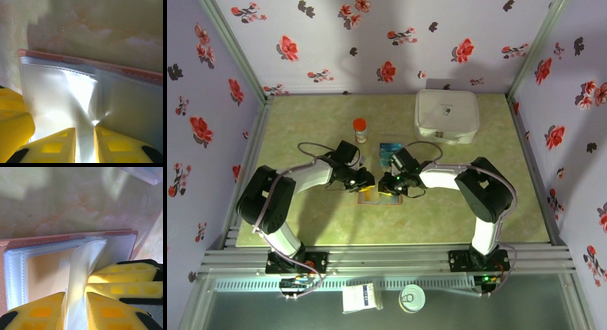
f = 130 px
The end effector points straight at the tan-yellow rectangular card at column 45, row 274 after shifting 2.3 cm left and 0.8 cm up.
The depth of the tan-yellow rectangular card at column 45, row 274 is 9.9 cm.
